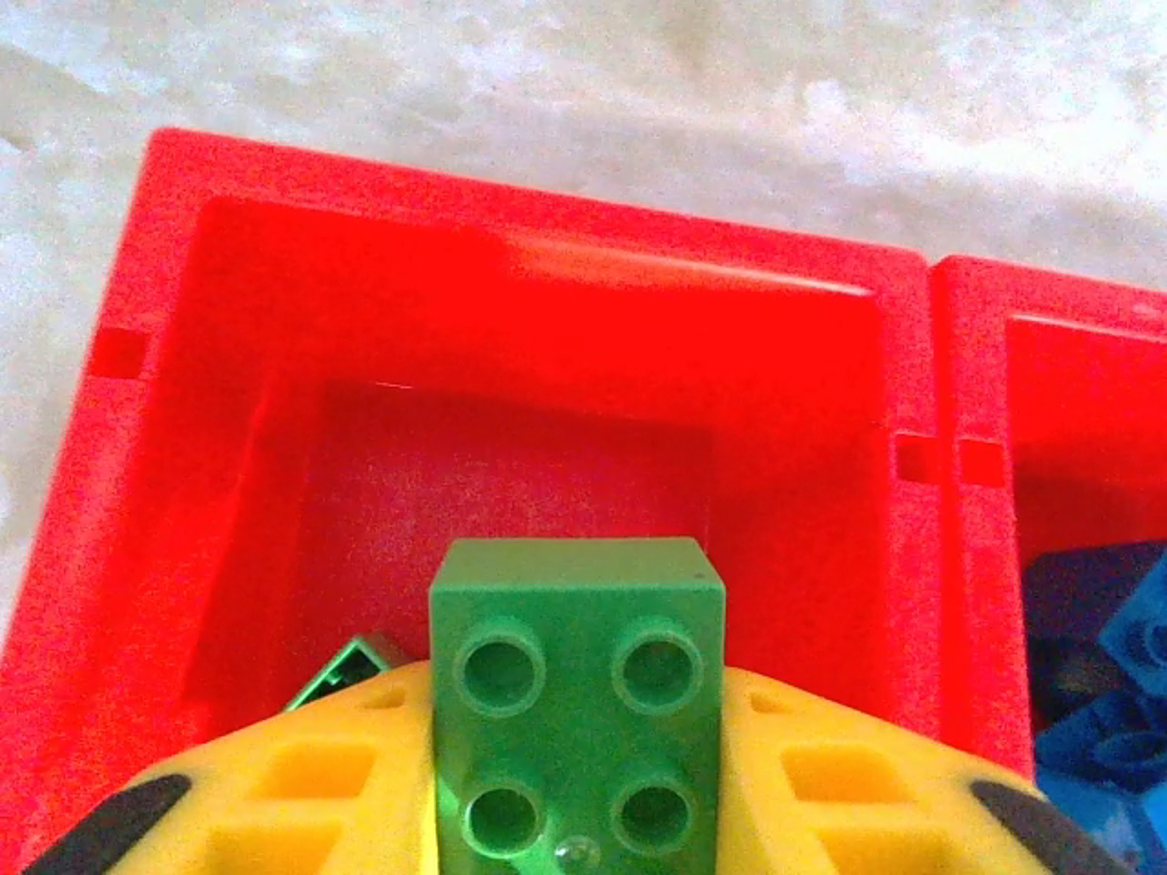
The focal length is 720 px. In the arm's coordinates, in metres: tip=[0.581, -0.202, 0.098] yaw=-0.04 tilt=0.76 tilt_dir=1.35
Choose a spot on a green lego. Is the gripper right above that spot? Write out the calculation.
Green lego: at (575, 693)
Spot straight below the gripper: (577, 705)
Gap right in the image ≈ -0.003 m
Gap up in the image ≈ 0.002 m
Image right, in the arm's axes = (cos(yaw), sin(yaw)) = (cos(-0.04), sin(-0.04)) = (0.999, -0.040)
Image up, in the arm's axes = (-sin(yaw), cos(yaw)) = (0.040, 0.999)
Move = gap right × image right + gap up × image up = -0.003 × (0.999, -0.040) + 0.002 × (0.040, 0.999) = (-0.003, 0.002) m
Goal = tip + move = (0.581, -0.202) + (-0.003, 0.002) = (0.578, -0.200) m
Length of the move = √((-0.003)² + 0.002²) = 0.004 m
Lined up (within 0.02 m)? 0.004 < 0.02, so yes
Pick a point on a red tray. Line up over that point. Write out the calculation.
Red tray: at (547, 272)
Spot straight below the gripper: (577, 705)
Gap right in the image ≈ -0.005 m
Gap up in the image ≈ 0.064 m
Image right, in the arm's axes = (cos(yaw), sin(yaw)) = (cos(-0.04), sin(-0.04)) = (0.999, -0.040)
Image up, in the arm's axes = (-sin(yaw), cos(yaw)) = (0.040, 0.999)
Move = gap right × image right + gap up × image up = -0.005 × (0.999, -0.040) + 0.064 × (0.040, 0.999) = (-0.002, 0.064) m
Goal = tip + move = (0.581, -0.202) + (-0.002, 0.064) = (0.579, -0.138) m
Length of the move = √((-0.002)² + 0.064²) = 0.064 m
Lined up to begin with (within 0.02 m)? 0.064 ≥ 0.02, so no
